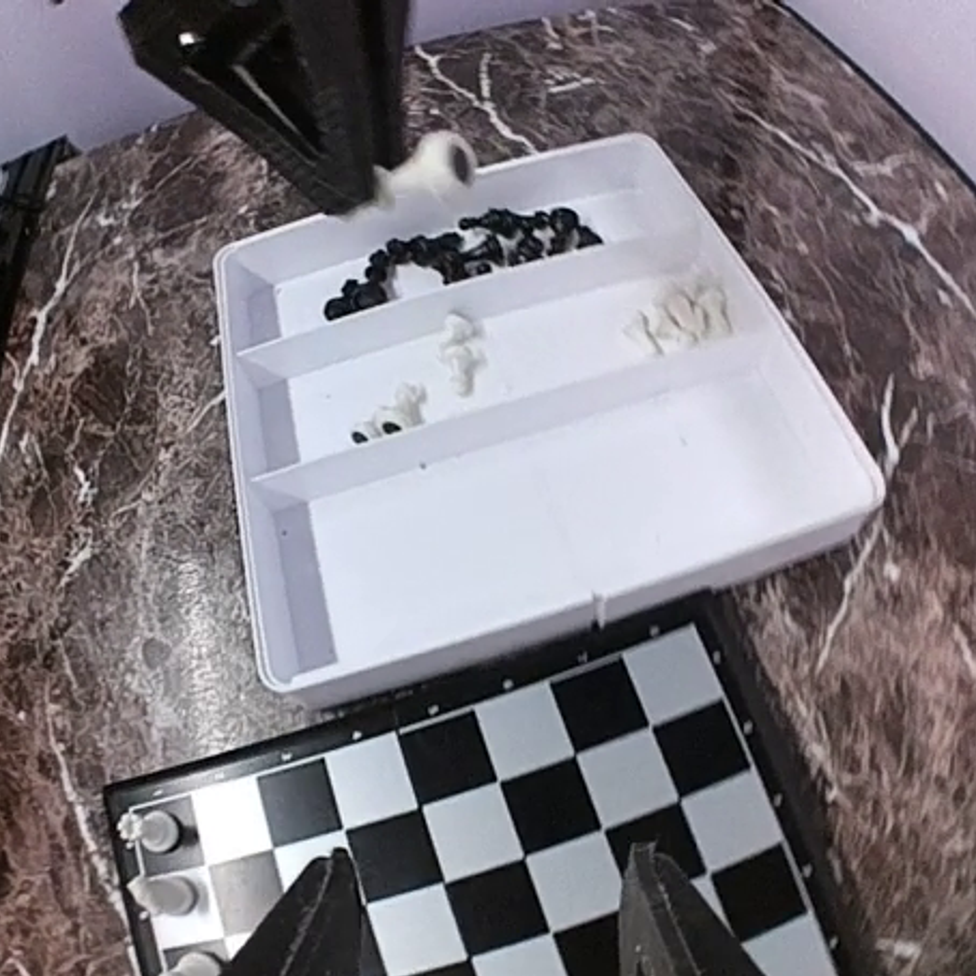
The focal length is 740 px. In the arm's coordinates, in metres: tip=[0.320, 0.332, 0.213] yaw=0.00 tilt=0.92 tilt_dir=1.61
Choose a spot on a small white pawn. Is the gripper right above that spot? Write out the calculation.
Small white pawn: pixel (166, 893)
Going straight down, the gripper lands at: (521, 876)
Offset right in the picture ≈ -0.141 m
Offset up in the picture ≈ -0.015 m
Picture right, in the arm's axes = (cos(yaw), sin(yaw)) = (cos(0.00), sin(0.00)) = (1.000, 0.000)
Picture up, in the arm's axes = (-sin(yaw), cos(yaw)) = (0.000, 1.000)
Move = offset right × picture right + offset up × picture up = -0.141 × (1.000, 0.000) + (-0.015) × (0.000, 1.000) = (-0.141, -0.015) m
Target = tip + move = (0.320, 0.332) + (-0.141, -0.015) = (0.179, 0.317) m
Length of the move = √((-0.141)² + (-0.015)²) = 0.142 m
Lined up (within 0.02 m)? 0.142 ≥ 0.02, so no
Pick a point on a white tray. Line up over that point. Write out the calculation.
White tray: pixel (605, 482)
Going straight down, the gripper lands at: (521, 876)
Offset right in the picture ≈ 0.042 m
Offset up in the picture ≈ 0.174 m
Picture right, in the arm's axes = (cos(yaw), sin(yaw)) = (cos(0.00), sin(0.00)) = (1.000, 0.000)
Picture up, in the arm's axes = (-sin(yaw), cos(yaw)) = (0.000, 1.000)
Move = offset right × picture right + offset up × picture up = 0.042 × (1.000, 0.000) + 0.174 × (0.000, 1.000) = (0.042, 0.174) m
Target = tip + move = (0.320, 0.332) + (0.042, 0.174) = (0.362, 0.506) m
Length of the move = √(0.042² + 0.174²) = 0.179 m
Lined up already (within 0.02 m)? 0.179 ≥ 0.02, so no
